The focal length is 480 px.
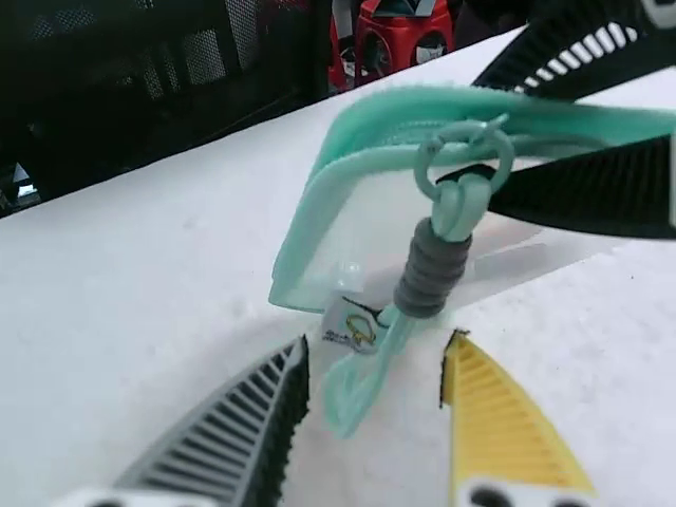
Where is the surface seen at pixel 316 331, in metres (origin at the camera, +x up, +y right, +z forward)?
(-0.055, -0.016, 0.329)

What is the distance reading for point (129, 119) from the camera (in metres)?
0.585

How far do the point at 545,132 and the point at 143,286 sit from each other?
1.069ft

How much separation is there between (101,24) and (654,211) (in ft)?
1.726

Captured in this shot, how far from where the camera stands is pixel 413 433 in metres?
0.270

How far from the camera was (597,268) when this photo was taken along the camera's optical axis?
34.4cm

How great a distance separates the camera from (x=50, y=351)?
341 mm

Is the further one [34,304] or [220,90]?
[220,90]

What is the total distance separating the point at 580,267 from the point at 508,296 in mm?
59

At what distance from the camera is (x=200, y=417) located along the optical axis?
97 millimetres

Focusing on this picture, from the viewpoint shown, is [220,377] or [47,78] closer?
[220,377]

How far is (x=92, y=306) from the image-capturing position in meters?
0.368

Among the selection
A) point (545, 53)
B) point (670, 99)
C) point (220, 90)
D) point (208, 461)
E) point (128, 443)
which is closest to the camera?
point (208, 461)

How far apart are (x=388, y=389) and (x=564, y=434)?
100 mm

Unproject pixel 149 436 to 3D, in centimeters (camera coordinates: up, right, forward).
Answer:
(-11.1, -11.4, 28.8)

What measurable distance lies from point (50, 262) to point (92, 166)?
250mm

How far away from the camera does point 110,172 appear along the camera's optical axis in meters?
0.627

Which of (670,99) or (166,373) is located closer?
(166,373)

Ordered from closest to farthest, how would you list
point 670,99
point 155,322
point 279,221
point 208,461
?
point 208,461 < point 155,322 < point 279,221 < point 670,99

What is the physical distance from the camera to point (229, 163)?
1.606 ft

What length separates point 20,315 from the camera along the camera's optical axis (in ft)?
1.210

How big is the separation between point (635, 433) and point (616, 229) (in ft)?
0.680

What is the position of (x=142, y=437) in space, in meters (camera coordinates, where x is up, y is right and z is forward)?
(-0.112, -0.118, 0.288)
